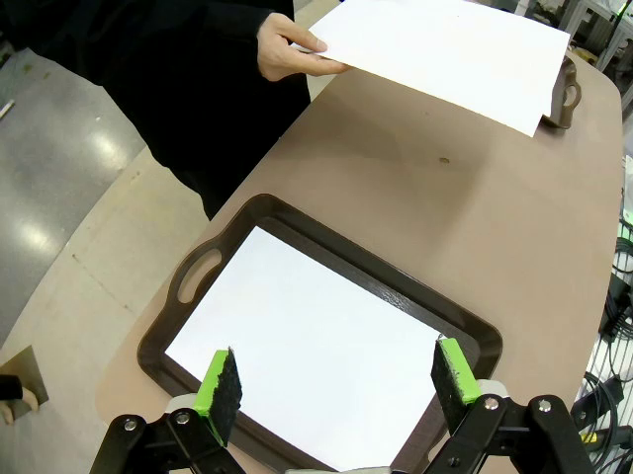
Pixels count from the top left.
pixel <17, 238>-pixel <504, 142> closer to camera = pixel <504, 142>
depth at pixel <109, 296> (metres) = 1.348
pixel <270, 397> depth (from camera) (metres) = 0.403
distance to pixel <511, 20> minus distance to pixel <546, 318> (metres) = -0.088
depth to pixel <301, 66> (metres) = 0.373
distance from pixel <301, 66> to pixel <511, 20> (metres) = 0.282
